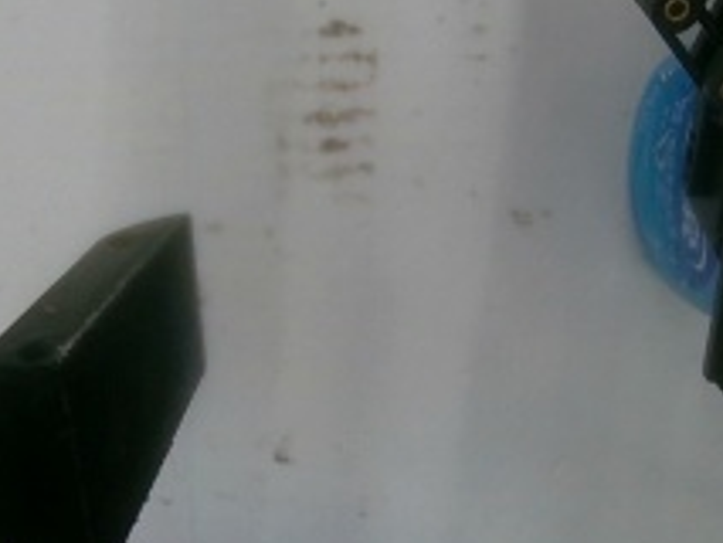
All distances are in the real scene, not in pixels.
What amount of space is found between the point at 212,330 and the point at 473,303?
0.362 ft

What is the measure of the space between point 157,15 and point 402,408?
18.9cm

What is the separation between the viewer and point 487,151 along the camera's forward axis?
11.32 inches

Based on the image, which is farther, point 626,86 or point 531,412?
point 531,412

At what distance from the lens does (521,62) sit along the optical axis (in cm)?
27.9

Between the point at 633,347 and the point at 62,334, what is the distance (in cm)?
26.3

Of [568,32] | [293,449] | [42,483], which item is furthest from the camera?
[293,449]

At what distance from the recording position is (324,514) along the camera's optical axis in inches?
12.77

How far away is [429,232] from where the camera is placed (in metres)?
0.296

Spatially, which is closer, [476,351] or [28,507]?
[28,507]

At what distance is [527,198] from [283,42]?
0.115m

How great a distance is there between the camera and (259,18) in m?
0.288

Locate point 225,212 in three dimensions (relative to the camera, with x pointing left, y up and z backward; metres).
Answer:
(0.056, 0.025, -0.304)

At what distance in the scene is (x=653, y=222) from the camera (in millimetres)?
248

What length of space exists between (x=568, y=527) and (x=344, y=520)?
0.095m

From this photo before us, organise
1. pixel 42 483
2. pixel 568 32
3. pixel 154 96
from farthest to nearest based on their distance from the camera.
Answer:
pixel 154 96
pixel 568 32
pixel 42 483

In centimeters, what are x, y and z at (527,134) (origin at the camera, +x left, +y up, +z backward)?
(-6.5, 5.4, -28.4)

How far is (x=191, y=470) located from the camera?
1.076 feet

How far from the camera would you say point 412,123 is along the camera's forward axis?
11.37 inches

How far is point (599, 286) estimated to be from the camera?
11.51 inches

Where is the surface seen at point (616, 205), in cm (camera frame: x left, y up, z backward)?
(-10.0, 2.6, -28.6)

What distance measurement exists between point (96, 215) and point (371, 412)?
0.142m
